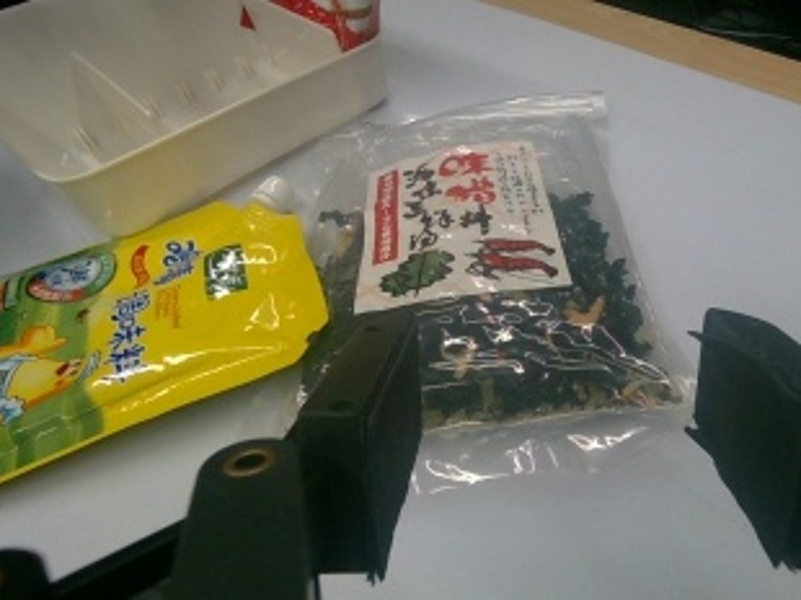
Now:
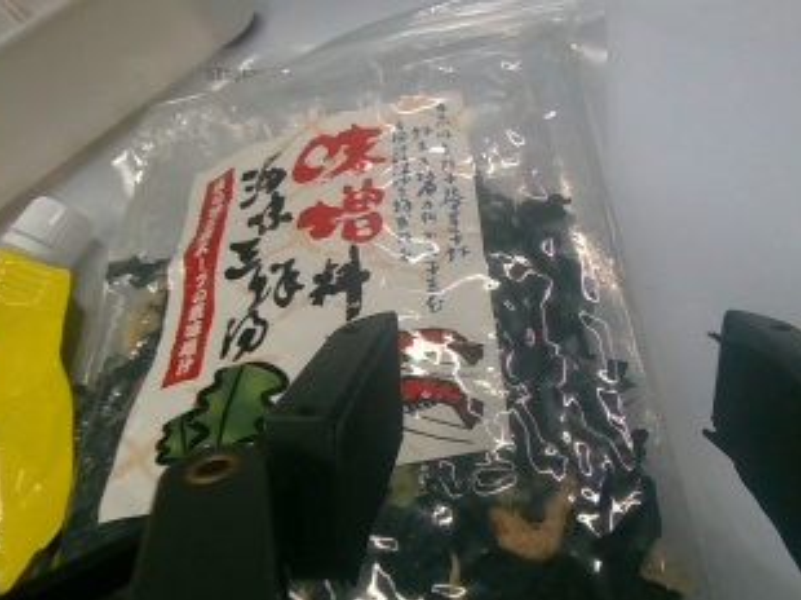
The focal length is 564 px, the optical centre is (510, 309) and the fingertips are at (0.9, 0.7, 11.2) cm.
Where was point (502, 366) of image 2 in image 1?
[565, 258]
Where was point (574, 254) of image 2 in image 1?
[598, 219]
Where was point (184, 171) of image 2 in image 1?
[360, 170]
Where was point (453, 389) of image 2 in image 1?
[542, 263]
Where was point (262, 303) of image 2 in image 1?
[431, 227]
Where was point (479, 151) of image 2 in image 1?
[544, 170]
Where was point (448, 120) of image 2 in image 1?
[526, 153]
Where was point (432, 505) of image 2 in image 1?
[535, 309]
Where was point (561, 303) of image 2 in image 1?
[593, 239]
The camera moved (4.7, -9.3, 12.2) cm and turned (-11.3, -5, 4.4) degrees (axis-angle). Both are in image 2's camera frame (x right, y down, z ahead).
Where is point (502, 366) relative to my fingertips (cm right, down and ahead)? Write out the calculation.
Same point in image 1: (565, 258)
Lens distortion: small
Without the rotation = (565, 258) rotated by (11.3, 5, -4.4) degrees = (610, 135)
Parallax in y = 135 - 366 = -231 px
Pixels from centre = 135 - 309 = -174 px
Depth = (focal length * move down - pixels from centre * move ahead) / parallax = (564 * (-9.3) - (-174) * 12.2) / (-231) = (-5245.2 - (-2122.8)) / (-231) = -3122.4 / (-231) = 13.5 cm
Right of the camera = (x - centre x) * depth / focal length = (502 - 510) * 13.5 / 564 = -0.2 cm
Down from the camera = (y - centre y) * depth / focal length = (366 - 309) * 13.5 / 564 = 1.4 cm
From the fingertips = (right, down, depth) - fingertips = (-0.2, 1.4, 13.5) - (0.9, 0.7, 11.2) = (-1.1, 0.7, 2.3) cm
Between the fingers? no
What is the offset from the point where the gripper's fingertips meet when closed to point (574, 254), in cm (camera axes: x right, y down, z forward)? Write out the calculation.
Same point in image 1: (598, 219)
Lens distortion: small
Without the rotation = (598, 219) rotated by (11.3, 5, -4.4) degrees = (643, 88)
Parallax in y = 88 - 254 = -166 px
Pixels from centre = 88 - 309 = -221 px
Depth = (focal length * move down - pixels from centre * move ahead) / parallax = (564 * (-9.3) - (-221) * 12.2) / (-166) = (-5245.2 - (-2696.2)) / (-166) = -2549 / (-166) = 15.4 cm
Right of the camera = (x - centre x) * depth / focal length = (574 - 510) * 15.4 / 564 = 1.7 cm
Down from the camera = (y - centre y) * depth / focal length = (254 - 309) * 15.4 / 564 = -1.5 cm
From the fingertips = (right, down, depth) - fingertips = (1.7, -1.5, 15.4) - (0.9, 0.7, 11.2) = (0.8, -2.2, 4.2) cm
Between the fingers? no
